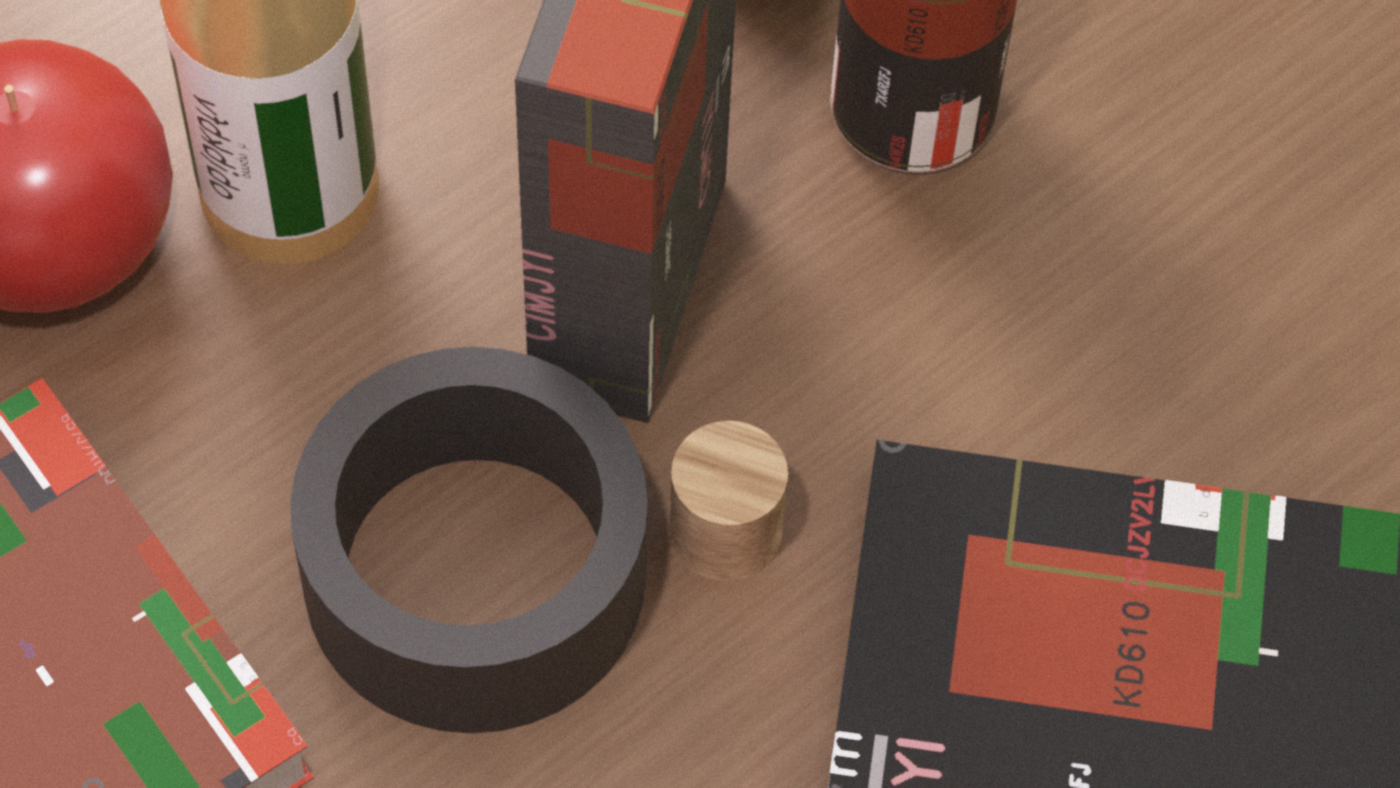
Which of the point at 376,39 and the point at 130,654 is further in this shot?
the point at 376,39

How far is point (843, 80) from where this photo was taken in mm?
1065

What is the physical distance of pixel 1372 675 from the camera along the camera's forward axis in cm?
99.3

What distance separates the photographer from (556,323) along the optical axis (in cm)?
100.3

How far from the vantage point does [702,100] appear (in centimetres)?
97.8

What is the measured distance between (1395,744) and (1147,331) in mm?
156

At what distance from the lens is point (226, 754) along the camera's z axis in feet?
3.16

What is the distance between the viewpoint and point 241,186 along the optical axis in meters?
1.03

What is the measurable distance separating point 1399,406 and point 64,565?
404 mm

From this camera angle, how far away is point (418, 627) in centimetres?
95.7

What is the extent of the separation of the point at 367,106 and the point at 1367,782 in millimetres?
355

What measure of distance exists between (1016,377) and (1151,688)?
115 millimetres

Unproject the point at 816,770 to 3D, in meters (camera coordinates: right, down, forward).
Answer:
(0.034, 0.109, 0.991)

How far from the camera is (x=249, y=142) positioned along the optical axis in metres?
1.00

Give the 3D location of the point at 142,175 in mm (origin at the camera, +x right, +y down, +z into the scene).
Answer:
(-165, -64, 1015)

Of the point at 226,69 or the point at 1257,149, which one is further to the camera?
the point at 1257,149

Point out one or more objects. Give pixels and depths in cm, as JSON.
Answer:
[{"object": "box", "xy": [619, 181], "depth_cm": 92.4}]
